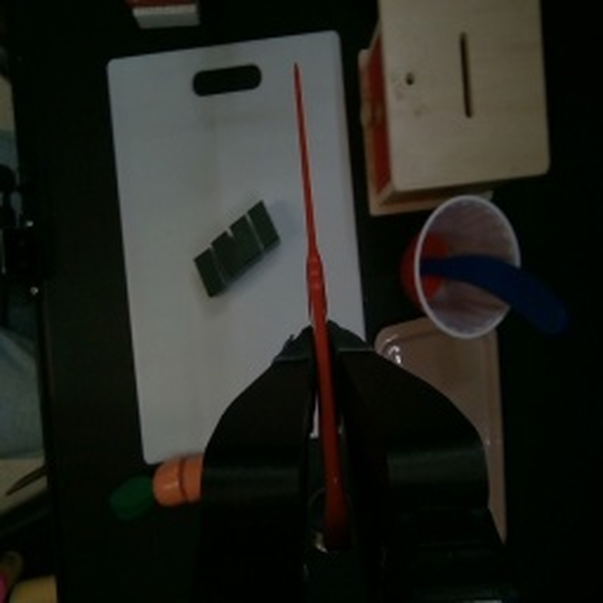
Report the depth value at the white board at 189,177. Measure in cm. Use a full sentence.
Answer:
The white board at 189,177 lies at roughly 43.3 centimeters from the camera.
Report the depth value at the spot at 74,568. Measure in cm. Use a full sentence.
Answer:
The spot at 74,568 lies at roughly 43.3 centimeters from the camera.
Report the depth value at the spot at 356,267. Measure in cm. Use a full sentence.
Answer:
The spot at 356,267 lies at roughly 44.1 centimeters from the camera.
